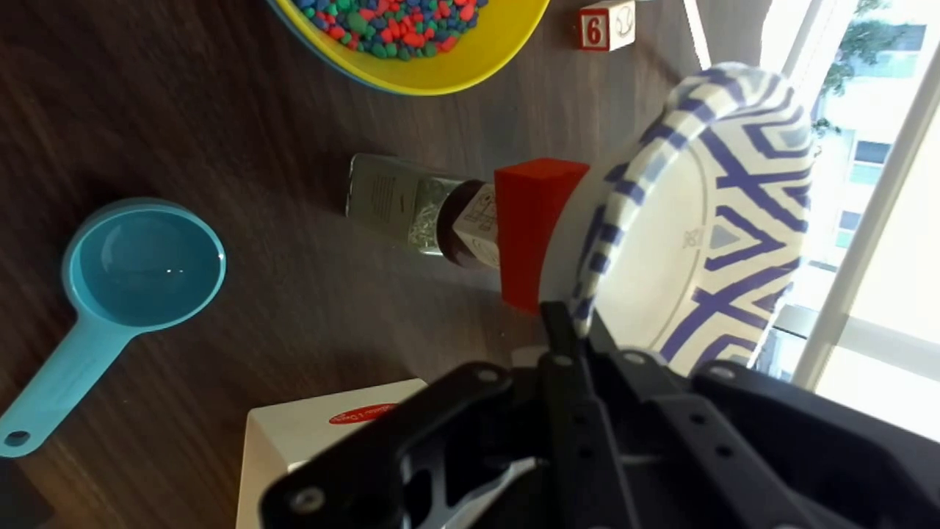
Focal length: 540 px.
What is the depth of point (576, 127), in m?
0.437
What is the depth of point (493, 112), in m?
0.375
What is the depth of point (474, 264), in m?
0.236
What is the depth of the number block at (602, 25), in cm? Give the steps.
Actual span ~ 4.0 cm
Edges: (579, 25), (634, 25)
Span in pixels = 634 - 579 = 55 px
Distance = focal length * actual span / span in pixels = 540 * 4.0 / 55 = 39.3 cm
